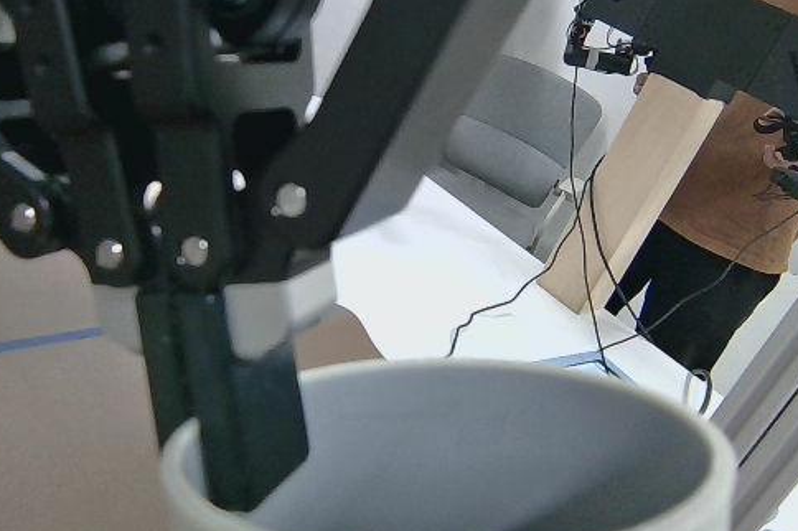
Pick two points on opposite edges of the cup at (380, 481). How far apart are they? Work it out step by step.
Real span ≈ 9.0 cm
Opposite edges: (164, 481), (732, 481)
Span in the image = 732 − 164 = 568 px
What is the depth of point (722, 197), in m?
1.477
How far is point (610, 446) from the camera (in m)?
0.153
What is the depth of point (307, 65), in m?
0.141
